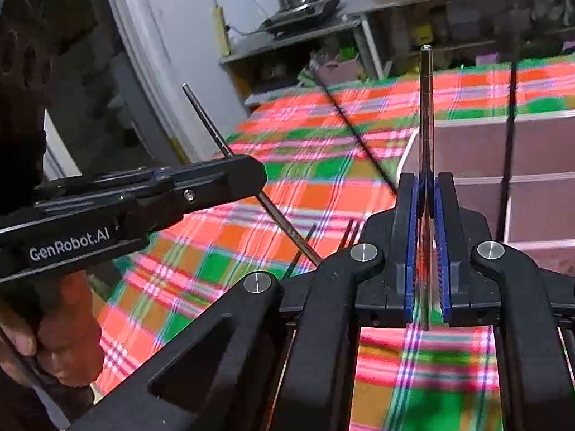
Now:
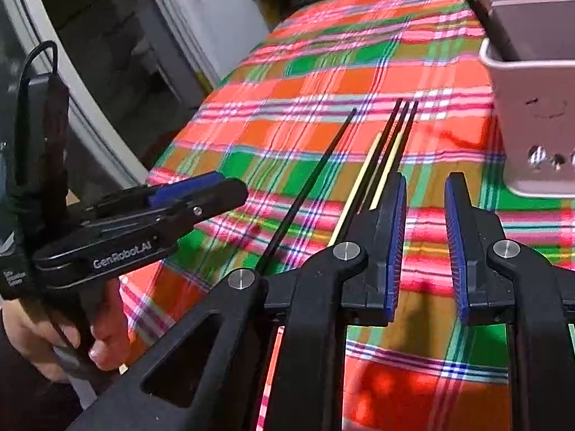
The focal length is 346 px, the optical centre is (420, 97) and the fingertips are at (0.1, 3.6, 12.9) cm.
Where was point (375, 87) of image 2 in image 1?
[332, 204]
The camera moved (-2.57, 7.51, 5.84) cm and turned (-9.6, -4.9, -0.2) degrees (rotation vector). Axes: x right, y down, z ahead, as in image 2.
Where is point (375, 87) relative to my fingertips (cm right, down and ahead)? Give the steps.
In image 1: (332, 204)
Lens distortion: too large to triangulate
Depth: about 38.0 cm
Right of the camera = (x - centre x) * depth / focal length = (375 - 420) * 38.0 / 346 = -4.9 cm
Down from the camera = (y - centre y) * depth / focal length = (87 - 97) * 38.0 / 346 = -1.1 cm
From the fingertips = (right, down, depth) - fingertips = (-4.9, -1.1, 38.0) - (0.1, 3.6, 12.9) = (-5.0, -4.7, 25.1) cm
Between the fingers? no
